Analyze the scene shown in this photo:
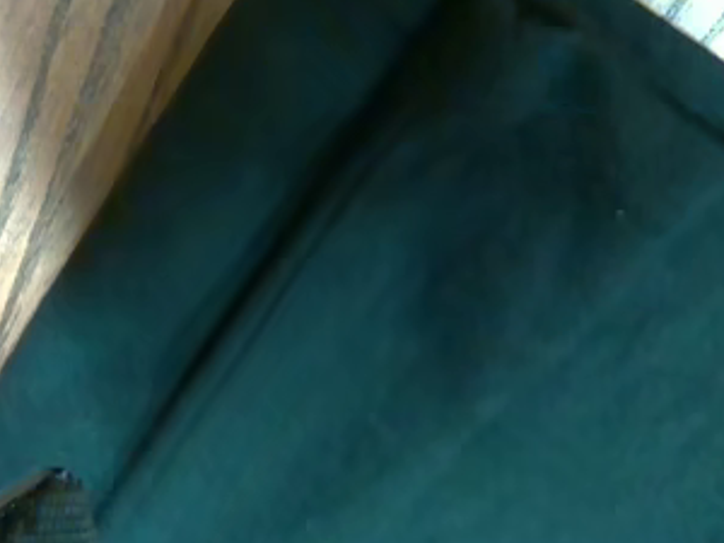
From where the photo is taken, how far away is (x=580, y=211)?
15.4 centimetres

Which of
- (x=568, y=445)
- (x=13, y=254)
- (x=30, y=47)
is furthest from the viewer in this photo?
(x=568, y=445)

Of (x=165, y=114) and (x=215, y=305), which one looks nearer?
(x=165, y=114)

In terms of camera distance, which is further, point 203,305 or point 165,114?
point 203,305

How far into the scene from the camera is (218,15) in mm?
134

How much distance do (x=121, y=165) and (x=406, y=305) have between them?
6.2 cm

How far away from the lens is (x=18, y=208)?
153 mm

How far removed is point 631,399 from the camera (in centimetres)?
17.9

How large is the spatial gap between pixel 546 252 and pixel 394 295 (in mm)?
33

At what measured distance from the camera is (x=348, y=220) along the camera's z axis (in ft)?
0.51

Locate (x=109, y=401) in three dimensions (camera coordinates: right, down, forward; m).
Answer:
(-0.053, 0.027, 0.176)

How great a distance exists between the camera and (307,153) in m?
0.15

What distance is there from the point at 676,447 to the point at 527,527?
0.141 feet

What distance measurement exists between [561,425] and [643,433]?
0.02 metres

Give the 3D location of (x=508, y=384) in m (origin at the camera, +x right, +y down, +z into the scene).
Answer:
(0.033, 0.026, 0.176)

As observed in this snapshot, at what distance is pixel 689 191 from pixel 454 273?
51mm

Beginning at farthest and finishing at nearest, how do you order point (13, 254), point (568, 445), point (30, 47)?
point (568, 445)
point (13, 254)
point (30, 47)

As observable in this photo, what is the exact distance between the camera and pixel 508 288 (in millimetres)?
163

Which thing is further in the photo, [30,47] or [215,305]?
[215,305]

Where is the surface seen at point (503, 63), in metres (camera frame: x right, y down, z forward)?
(0.026, -0.038, 0.138)

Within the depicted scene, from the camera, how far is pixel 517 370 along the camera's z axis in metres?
0.17

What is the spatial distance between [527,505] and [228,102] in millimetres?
123

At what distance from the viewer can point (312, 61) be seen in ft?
0.45
